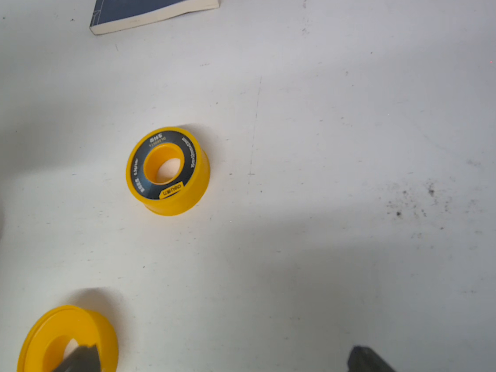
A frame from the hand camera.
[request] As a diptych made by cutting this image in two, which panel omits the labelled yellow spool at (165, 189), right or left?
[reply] right
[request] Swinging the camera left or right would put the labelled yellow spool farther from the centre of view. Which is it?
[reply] right
